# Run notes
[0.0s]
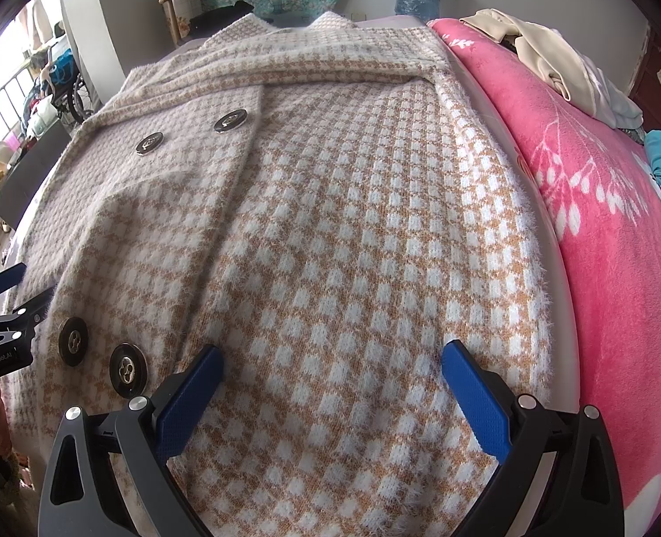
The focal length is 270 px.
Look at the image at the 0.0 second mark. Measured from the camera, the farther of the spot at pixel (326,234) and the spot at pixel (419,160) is the spot at pixel (419,160).
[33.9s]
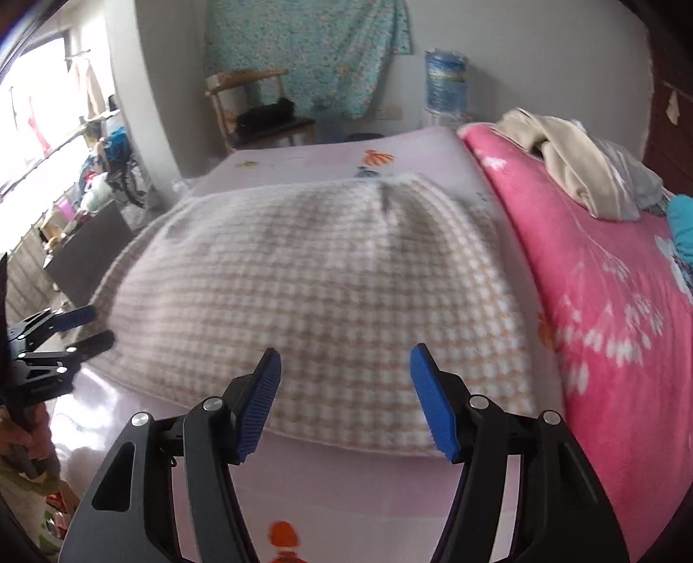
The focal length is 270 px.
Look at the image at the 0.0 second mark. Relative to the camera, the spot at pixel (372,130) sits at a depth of 17.2 cm.
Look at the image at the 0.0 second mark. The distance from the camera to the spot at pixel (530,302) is 9.7 cm.
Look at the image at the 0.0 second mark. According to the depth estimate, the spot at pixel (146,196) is 13.5 cm from the camera.
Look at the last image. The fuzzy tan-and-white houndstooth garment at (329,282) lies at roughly 19.4 cm from the camera.
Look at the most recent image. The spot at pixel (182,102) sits 109.9 cm from the camera.
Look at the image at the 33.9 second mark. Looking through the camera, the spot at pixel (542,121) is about 34.0 cm away.
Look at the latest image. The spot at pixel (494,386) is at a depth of 14.0 cm.
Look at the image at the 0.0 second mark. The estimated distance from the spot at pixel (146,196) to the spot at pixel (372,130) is 15.6 cm.
